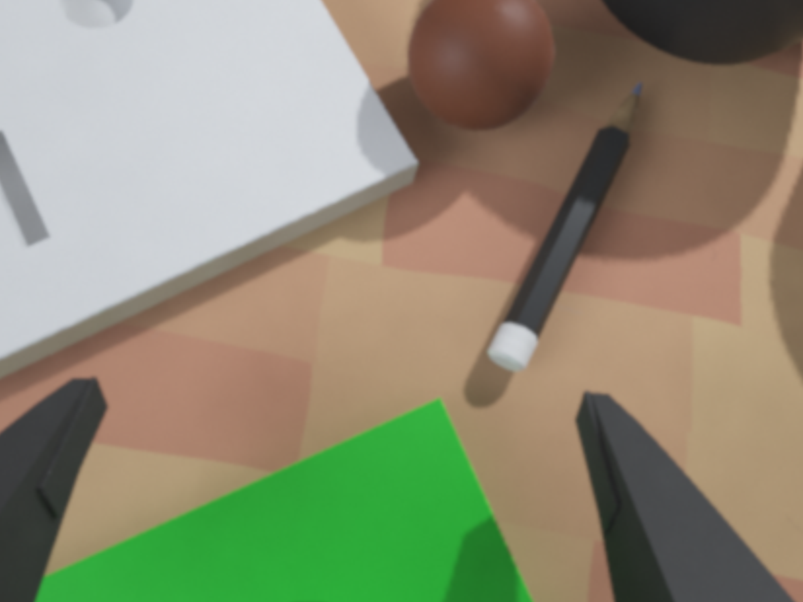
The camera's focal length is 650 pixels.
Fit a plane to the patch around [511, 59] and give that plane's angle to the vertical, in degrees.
53
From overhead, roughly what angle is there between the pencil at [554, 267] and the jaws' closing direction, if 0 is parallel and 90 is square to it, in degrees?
63
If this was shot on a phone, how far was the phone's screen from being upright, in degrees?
74
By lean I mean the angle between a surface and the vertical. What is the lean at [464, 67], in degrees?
42
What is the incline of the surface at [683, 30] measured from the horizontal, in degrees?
73
